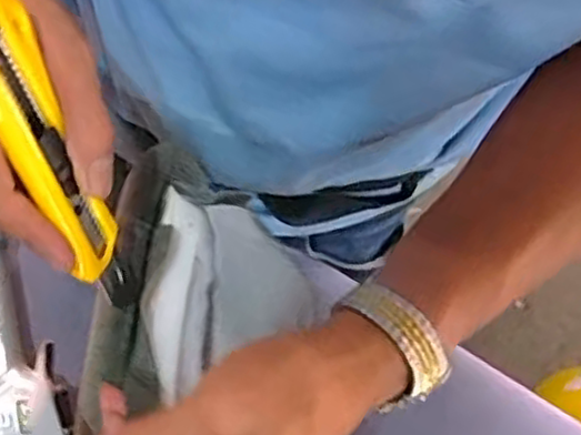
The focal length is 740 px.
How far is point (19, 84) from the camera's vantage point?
0.951 ft

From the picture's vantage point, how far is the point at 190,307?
1.217ft

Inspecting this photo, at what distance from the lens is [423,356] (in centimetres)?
31.8

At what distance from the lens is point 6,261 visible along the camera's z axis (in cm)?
52.0

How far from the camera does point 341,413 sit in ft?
1.022

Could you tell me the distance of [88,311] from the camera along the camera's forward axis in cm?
54.0

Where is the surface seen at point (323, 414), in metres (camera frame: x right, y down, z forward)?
(0.011, 0.080, 0.307)

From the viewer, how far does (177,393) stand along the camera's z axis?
1.173 feet

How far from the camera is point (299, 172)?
0.437m

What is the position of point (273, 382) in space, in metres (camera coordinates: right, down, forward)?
(-0.008, 0.067, 0.304)

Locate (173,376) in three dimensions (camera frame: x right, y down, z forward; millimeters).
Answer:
(-58, 79, 358)

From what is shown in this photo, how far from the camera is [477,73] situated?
35.5 cm

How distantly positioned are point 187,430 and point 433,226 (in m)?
0.141
